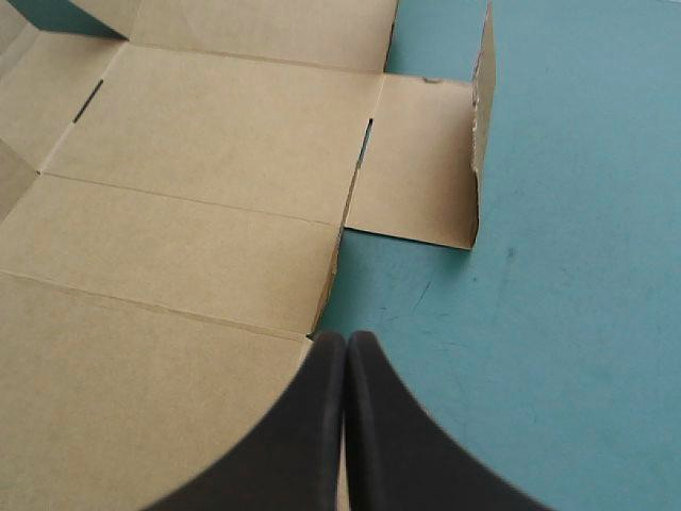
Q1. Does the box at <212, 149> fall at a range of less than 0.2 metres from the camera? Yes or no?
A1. no

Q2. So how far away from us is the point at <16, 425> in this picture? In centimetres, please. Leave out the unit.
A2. 35.3

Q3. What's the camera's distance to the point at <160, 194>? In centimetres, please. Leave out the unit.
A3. 44.7

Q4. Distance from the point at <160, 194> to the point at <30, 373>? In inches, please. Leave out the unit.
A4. 6.5

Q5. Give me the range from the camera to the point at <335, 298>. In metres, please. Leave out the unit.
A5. 0.391

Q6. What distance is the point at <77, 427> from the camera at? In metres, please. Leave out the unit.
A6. 0.351

